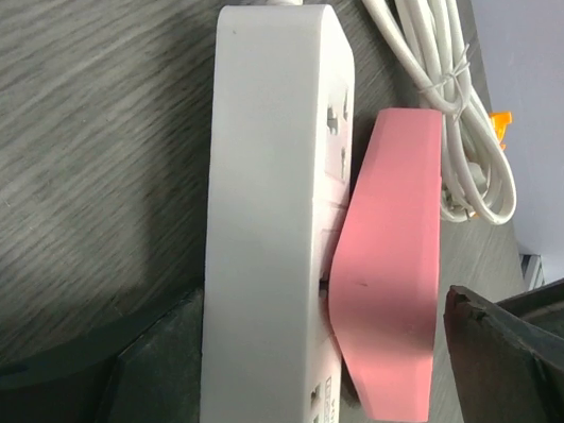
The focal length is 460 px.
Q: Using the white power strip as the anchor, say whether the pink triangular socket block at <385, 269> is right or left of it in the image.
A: right
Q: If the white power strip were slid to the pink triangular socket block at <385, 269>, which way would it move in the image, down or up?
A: down
